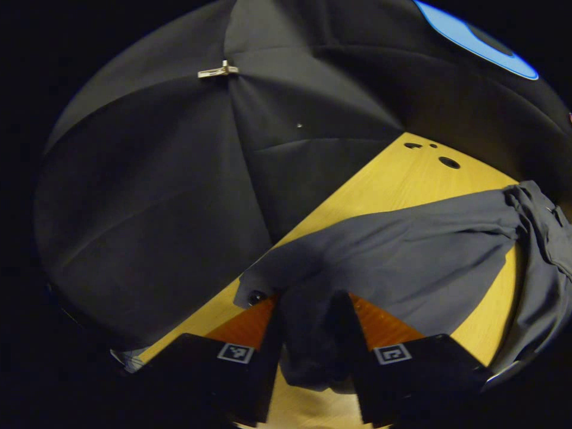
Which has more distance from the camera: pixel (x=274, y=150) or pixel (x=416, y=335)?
pixel (x=274, y=150)

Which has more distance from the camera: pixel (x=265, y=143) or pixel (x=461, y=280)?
pixel (x=265, y=143)

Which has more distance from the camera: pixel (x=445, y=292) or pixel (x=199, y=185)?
pixel (x=199, y=185)

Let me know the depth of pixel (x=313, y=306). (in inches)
5.2 in

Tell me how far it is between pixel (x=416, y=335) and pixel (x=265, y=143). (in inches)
20.8 in

